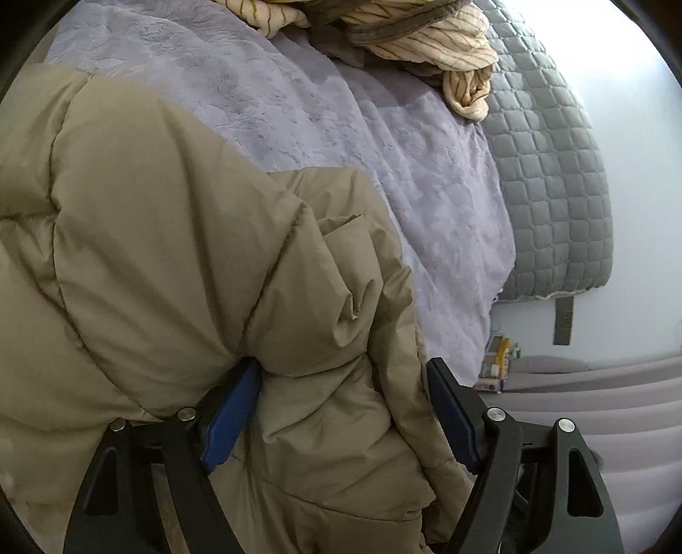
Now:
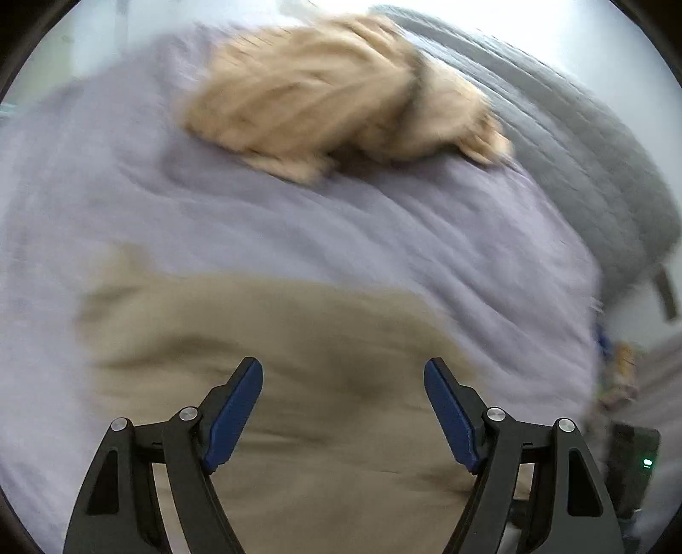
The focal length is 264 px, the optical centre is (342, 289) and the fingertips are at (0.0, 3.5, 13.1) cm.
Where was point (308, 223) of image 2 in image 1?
[248, 74]
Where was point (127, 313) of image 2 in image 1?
out of view
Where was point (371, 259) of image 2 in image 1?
[303, 137]
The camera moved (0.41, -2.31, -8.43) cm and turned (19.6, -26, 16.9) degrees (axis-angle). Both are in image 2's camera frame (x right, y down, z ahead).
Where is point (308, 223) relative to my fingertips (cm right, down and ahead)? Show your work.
Match in image 1: (248, 74)
Lens distortion: too large to triangulate
Estimated depth: about 34.4 cm
Right of the camera: about -4.6 cm
Down from the camera: about -8.8 cm
Offset = (right, down, depth) - fingertips = (-4.6, -8.8, 34.4) - (0.0, 3.5, 13.1) = (-4.6, -12.3, 21.3) cm
Would the fingertips close on that exact spot? no
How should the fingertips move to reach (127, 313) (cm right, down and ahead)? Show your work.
Match in image 1: out of view, so can't triangulate
Estimated depth: about 20.1 cm
Right of the camera: about -21.7 cm
Down from the camera: about 2.4 cm
Offset = (right, down, depth) - fingertips = (-21.7, 2.4, 20.1) - (0.0, 3.5, 13.1) = (-21.7, -1.1, 7.0) cm
Would the fingertips close on that exact spot? no
